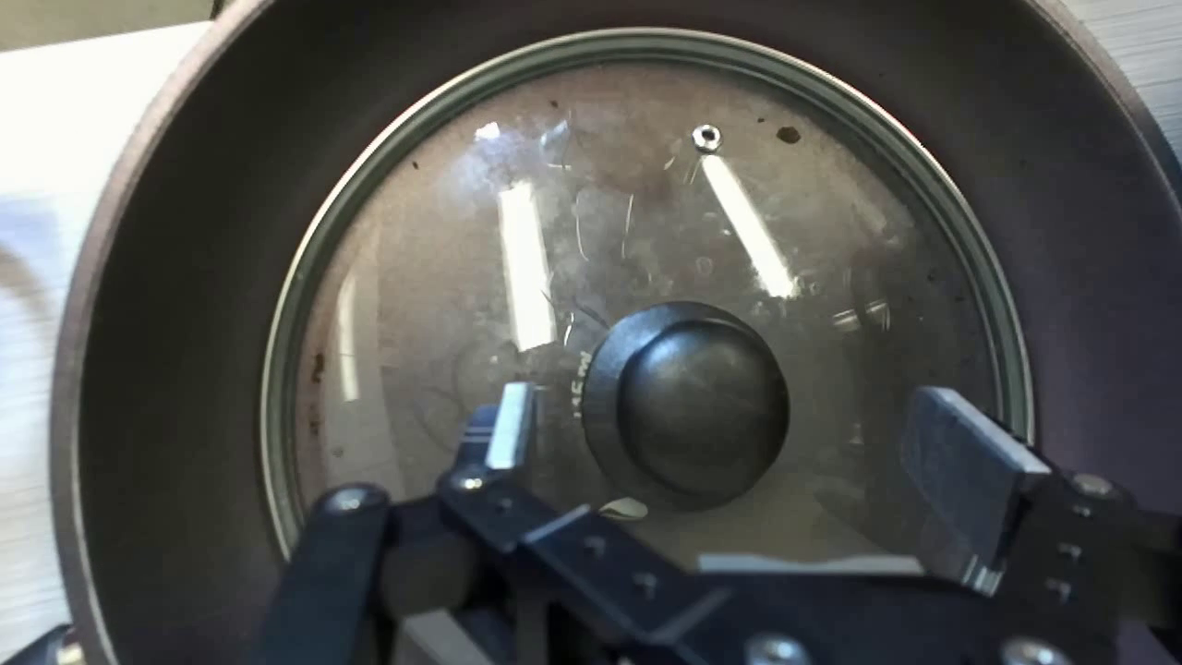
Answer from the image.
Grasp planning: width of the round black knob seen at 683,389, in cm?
5.9 centimetres.
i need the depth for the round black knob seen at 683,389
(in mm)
178 millimetres.
